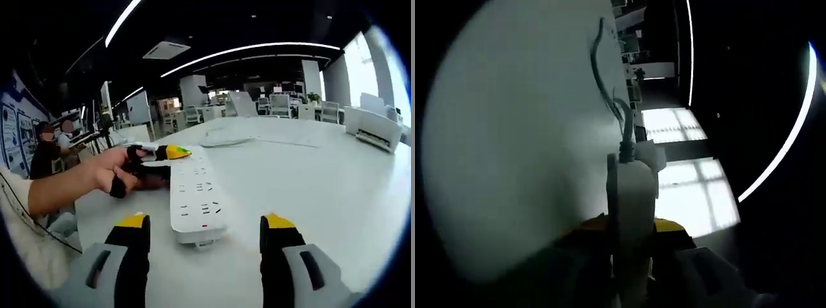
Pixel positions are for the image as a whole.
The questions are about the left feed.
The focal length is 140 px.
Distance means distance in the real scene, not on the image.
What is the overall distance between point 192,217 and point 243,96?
1.617 meters

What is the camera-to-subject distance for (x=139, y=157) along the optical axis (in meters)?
0.233

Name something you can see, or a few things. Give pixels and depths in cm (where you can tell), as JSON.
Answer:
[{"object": "white power strip", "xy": [195, 199], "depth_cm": 14.4}, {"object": "white table", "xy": [334, 173]}]

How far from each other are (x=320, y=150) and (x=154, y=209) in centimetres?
48.1

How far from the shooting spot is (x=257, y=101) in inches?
197.93

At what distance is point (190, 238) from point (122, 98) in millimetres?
6109

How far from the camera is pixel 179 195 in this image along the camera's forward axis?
14.9 centimetres

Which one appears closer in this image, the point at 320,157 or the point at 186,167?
the point at 186,167

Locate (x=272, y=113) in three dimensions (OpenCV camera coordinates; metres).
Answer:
(1.496, -0.950, 2.623)

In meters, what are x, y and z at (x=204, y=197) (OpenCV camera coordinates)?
(0.000, 0.046, 0.147)

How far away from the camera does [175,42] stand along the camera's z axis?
2242 mm

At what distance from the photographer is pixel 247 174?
27.9 cm

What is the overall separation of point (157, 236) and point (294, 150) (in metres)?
0.409

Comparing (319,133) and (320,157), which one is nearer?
(320,157)

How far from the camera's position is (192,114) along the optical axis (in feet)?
12.956

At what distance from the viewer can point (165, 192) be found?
0.844ft

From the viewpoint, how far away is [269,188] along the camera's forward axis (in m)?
0.219
